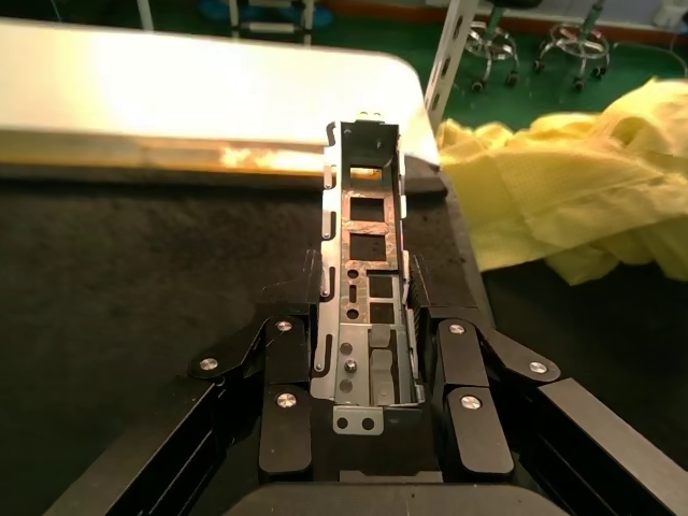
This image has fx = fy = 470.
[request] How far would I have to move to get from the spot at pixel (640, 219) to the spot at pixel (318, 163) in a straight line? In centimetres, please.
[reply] 31.7cm
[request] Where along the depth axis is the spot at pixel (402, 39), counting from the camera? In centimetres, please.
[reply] 235.6cm
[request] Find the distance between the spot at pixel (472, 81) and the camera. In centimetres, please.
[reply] 214.1cm
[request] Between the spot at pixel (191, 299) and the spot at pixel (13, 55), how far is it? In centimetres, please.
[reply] 41.5cm
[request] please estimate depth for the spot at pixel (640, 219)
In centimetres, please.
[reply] 45.5cm
